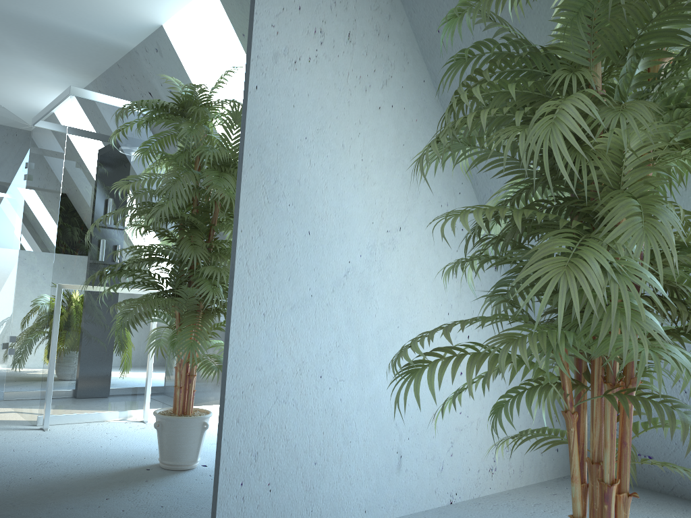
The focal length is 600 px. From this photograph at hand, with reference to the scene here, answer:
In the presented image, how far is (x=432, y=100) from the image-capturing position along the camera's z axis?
102 inches

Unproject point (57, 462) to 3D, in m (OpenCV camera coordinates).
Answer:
(-0.77, 0.55, 1.61)

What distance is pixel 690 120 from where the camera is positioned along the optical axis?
125cm

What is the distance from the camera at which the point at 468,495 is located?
8.76ft

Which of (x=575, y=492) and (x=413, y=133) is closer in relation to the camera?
(x=575, y=492)

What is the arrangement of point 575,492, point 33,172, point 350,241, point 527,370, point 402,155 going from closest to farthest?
1. point 527,370
2. point 575,492
3. point 33,172
4. point 350,241
5. point 402,155

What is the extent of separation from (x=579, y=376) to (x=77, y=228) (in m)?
1.36

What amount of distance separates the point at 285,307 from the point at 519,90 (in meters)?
1.10

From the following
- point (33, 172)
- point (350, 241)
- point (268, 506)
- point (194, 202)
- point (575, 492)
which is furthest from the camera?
point (350, 241)

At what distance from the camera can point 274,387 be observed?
204cm

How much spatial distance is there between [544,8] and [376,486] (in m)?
1.87

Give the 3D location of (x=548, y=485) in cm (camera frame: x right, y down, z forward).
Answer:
(101, 113, 297)

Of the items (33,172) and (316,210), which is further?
(316,210)

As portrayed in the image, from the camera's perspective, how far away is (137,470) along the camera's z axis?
1744 millimetres

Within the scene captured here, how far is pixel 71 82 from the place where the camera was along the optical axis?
1.66 meters

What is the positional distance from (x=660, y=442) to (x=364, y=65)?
86.0 inches

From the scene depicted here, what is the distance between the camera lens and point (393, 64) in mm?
2437

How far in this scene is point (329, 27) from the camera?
7.31ft

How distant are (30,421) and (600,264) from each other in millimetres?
1438

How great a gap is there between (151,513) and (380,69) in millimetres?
1780

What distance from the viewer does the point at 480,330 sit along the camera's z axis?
2.75 meters

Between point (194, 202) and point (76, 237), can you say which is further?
point (194, 202)

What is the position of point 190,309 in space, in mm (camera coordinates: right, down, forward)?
(-482, 157, 1864)
